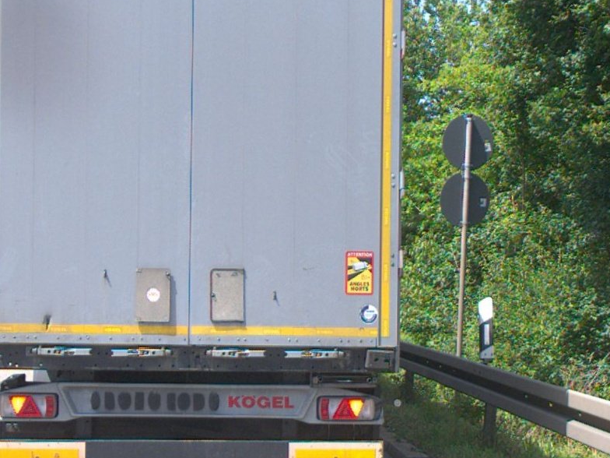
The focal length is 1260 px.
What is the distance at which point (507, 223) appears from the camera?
1984 centimetres

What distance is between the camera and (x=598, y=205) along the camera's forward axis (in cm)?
1535

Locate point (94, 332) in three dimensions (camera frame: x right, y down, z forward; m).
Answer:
(-1.24, 0.58, 7.34)

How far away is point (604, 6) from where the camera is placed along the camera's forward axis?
13906 millimetres

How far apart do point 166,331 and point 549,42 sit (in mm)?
8672

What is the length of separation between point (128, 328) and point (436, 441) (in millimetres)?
4373

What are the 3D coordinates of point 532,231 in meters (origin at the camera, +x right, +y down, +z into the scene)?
(3.53, 0.05, 19.73)

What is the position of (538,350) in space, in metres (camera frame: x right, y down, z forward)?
(2.84, 1.41, 15.39)

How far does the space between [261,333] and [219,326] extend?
26 centimetres

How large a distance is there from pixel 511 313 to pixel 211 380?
7.47 metres

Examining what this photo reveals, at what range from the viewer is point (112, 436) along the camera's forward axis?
825 cm

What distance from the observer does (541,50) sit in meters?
16.6

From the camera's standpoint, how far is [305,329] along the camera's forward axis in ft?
24.5

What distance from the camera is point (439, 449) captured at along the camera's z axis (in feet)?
34.4

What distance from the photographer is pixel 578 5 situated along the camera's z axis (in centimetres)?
1423

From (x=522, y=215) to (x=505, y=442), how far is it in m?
9.69

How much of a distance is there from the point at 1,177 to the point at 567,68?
29.3ft

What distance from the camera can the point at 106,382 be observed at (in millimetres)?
8963
